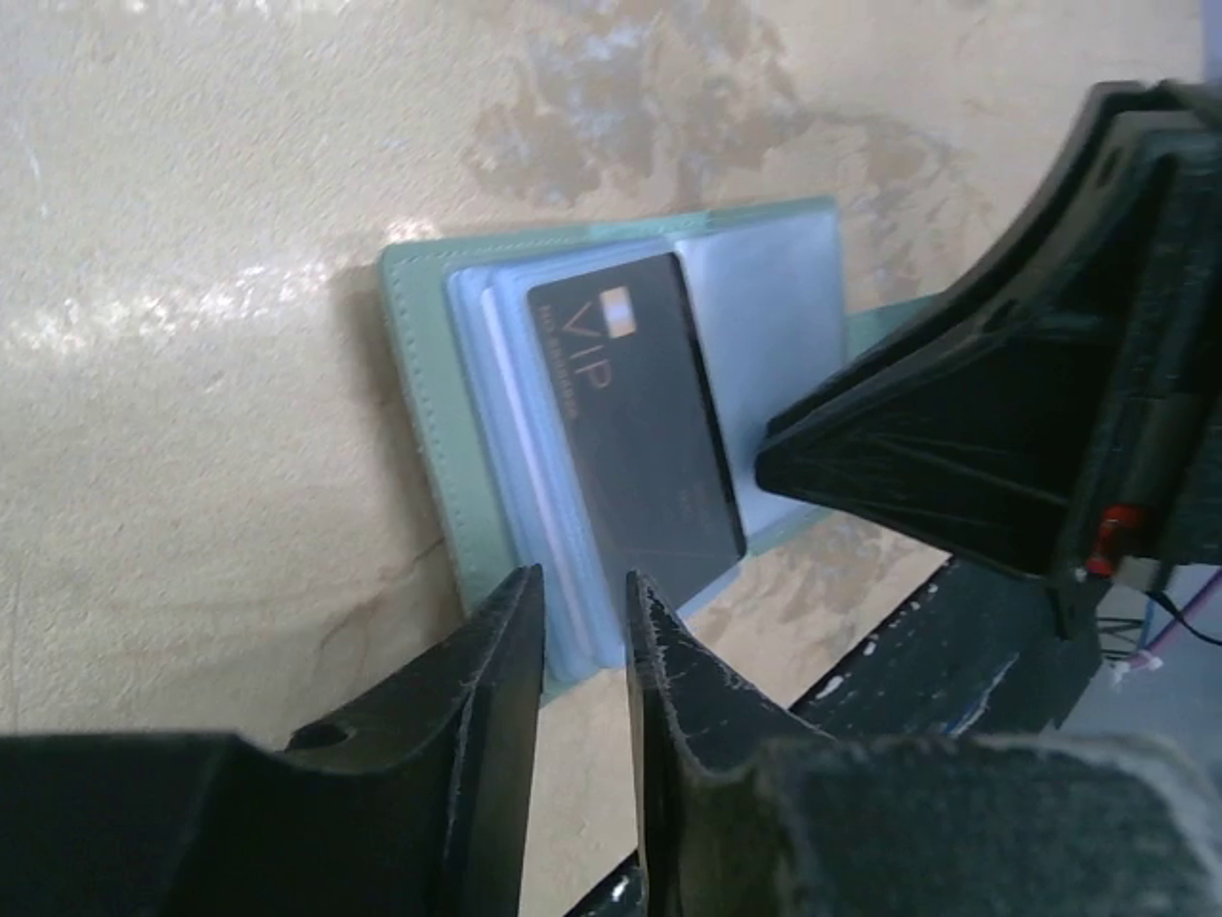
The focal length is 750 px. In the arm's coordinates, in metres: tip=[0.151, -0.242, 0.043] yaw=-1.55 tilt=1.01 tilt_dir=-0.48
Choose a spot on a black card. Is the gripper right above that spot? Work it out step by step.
Black card: at (617, 329)
Spot straight below the gripper: (537, 577)
Offset right in the picture: about 0.021 m
Offset up in the picture: about 0.056 m
Picture right, in the arm's axes = (cos(yaw), sin(yaw)) = (cos(-1.55), sin(-1.55)) = (0.021, -1.000)
Picture up, in the arm's axes = (-sin(yaw), cos(yaw)) = (1.000, 0.021)
Move = offset right * picture right + offset up * picture up = 0.021 * (0.021, -1.000) + 0.056 * (1.000, 0.021) = (0.056, -0.020) m
Goal = tip + move = (0.151, -0.242) + (0.056, -0.020) = (0.207, -0.262) m
Distance to move = sqrt(0.056^2 + (-0.020)^2) = 0.059 m
Lined up (within 0.02 m)? 0.059 >= 0.02, so no
